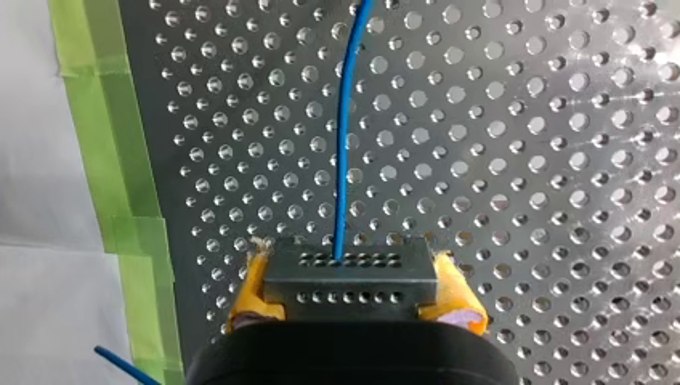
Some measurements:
What's the range from the camera to point (x=177, y=117)?
A. 156 millimeters
B. 1115 millimeters
C. 301 millimeters
D. 579 millimeters
C. 301 millimeters
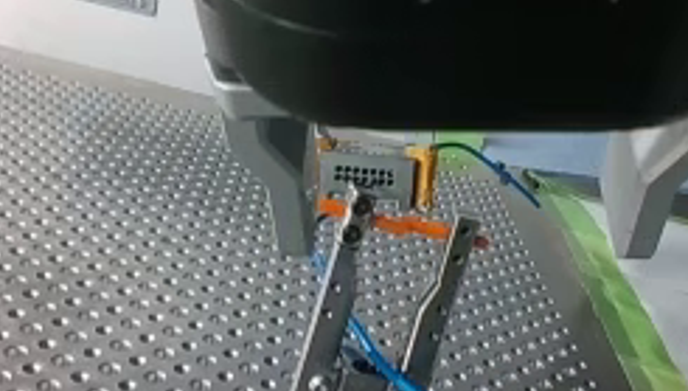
What's the range from the camera to point (x=259, y=246)?
A. 1059 millimeters
B. 543 millimeters
B. 543 millimeters
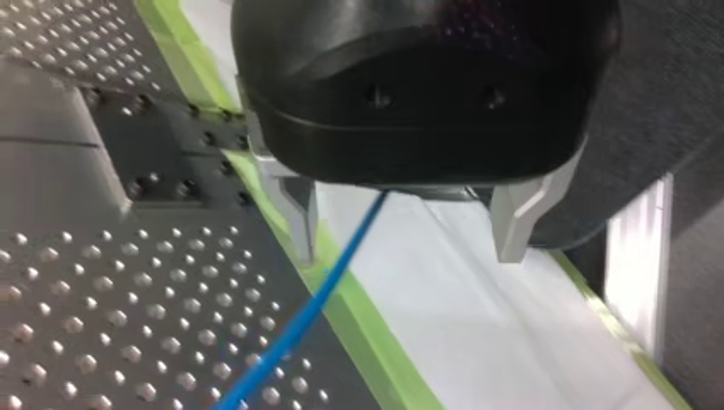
What's the range from the camera to point (x=210, y=67)?
A. 779 millimeters
B. 164 millimeters
C. 464 millimeters
D. 276 millimeters
C. 464 millimeters
